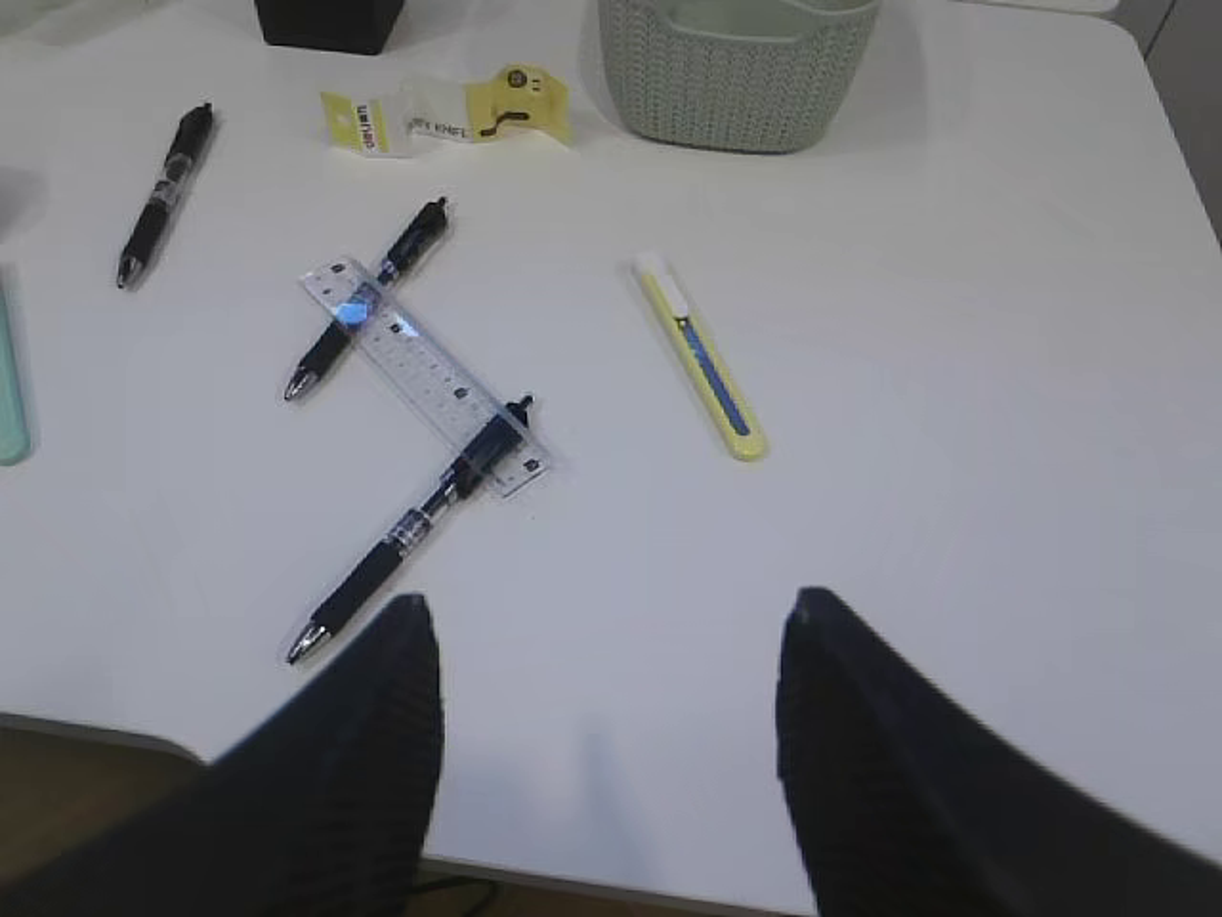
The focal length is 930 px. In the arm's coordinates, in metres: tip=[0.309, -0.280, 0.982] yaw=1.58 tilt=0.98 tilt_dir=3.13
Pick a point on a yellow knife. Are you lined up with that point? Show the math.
Yellow knife: at (705, 356)
Where the gripper would land, going straight down: (570, 852)
Offset right in the image ≈ 0.061 m
Offset up in the image ≈ 0.208 m
Image right, in the arm's axes = (cos(yaw), sin(yaw)) = (cos(1.58), sin(1.58)) = (-0.009, 1.000)
Image up, in the arm's axes = (-sin(yaw), cos(yaw)) = (-1.000, -0.009)
Move = offset right * image right + offset up * image up = 0.061 * (-0.009, 1.000) + 0.208 * (-1.000, -0.009) = (-0.209, 0.059) m
Goal = tip + move = (0.309, -0.280) + (-0.209, 0.059) = (0.100, -0.221) m
Length of the move = sqrt((-0.209)^2 + 0.059^2) = 0.217 m
Lined up (within 0.02 m)? 0.217 >= 0.02, so no
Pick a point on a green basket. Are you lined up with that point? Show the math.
Green basket: at (743, 65)
Where the gripper would land, going straight down: (570, 852)
Offset right in the image ≈ 0.086 m
Offset up in the image ≈ 0.365 m
Image right, in the arm's axes = (cos(yaw), sin(yaw)) = (cos(1.58), sin(1.58)) = (-0.009, 1.000)
Image up, in the arm's axes = (-sin(yaw), cos(yaw)) = (-1.000, -0.009)
Move = offset right * image right + offset up * image up = 0.086 * (-0.009, 1.000) + 0.365 * (-1.000, -0.009) = (-0.366, 0.083) m
Goal = tip + move = (0.309, -0.280) + (-0.366, 0.083) = (-0.057, -0.197) m
Length of the move = sqrt((-0.366)^2 + 0.083^2) = 0.375 m
Lined up (within 0.02 m)? 0.375 >= 0.02, so no
